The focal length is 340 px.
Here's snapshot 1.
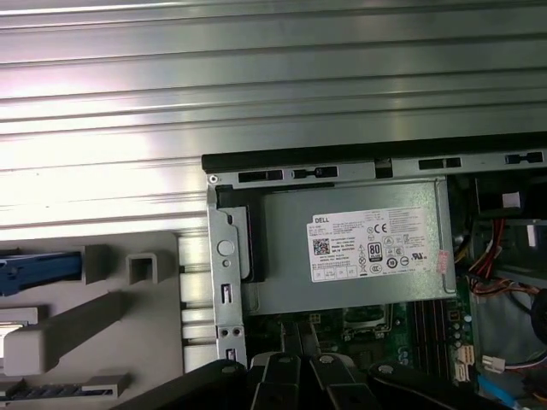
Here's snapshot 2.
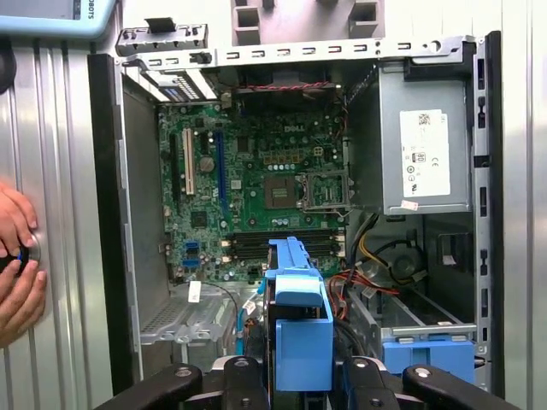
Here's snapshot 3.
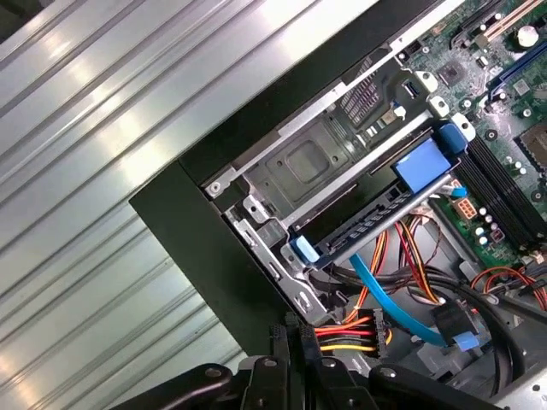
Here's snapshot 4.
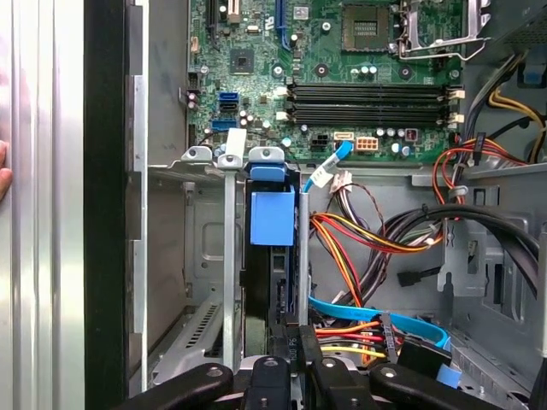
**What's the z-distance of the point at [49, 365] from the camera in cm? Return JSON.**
{"answer_cm": 33.4}

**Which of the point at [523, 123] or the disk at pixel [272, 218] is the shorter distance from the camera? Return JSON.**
{"answer": "disk at pixel [272, 218]"}

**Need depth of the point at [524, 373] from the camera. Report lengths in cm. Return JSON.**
{"answer_cm": 22.1}

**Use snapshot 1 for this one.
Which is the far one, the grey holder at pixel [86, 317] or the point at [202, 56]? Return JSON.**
{"answer": "point at [202, 56]"}

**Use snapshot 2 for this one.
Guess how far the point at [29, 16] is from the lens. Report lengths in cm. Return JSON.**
{"answer_cm": 43.6}

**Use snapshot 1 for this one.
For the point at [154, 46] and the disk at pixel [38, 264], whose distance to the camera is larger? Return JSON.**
{"answer": "point at [154, 46]"}

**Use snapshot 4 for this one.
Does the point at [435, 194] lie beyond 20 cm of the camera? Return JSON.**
{"answer": true}

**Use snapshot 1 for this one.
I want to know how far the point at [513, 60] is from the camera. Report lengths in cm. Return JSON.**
{"answer_cm": 39.0}

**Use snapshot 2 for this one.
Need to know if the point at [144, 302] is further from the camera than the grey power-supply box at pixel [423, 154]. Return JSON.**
{"answer": true}

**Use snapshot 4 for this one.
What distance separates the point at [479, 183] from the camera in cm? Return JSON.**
{"answer_cm": 27.0}

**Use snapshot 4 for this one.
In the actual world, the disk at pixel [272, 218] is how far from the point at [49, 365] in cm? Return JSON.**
{"answer_cm": 31.8}

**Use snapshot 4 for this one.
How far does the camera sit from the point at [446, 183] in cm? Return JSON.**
{"answer_cm": 29.0}

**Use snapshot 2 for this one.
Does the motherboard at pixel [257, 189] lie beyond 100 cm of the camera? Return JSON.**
{"answer": false}

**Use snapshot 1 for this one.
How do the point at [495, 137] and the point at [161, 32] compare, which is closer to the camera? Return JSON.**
{"answer": "point at [495, 137]"}

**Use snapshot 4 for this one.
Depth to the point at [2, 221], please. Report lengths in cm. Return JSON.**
{"answer_cm": 33.0}

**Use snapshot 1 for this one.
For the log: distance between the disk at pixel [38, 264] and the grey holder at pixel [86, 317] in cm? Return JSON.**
{"answer_cm": 6.0}

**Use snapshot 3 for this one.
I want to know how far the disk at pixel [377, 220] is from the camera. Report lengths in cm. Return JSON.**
{"answer_cm": 20.5}

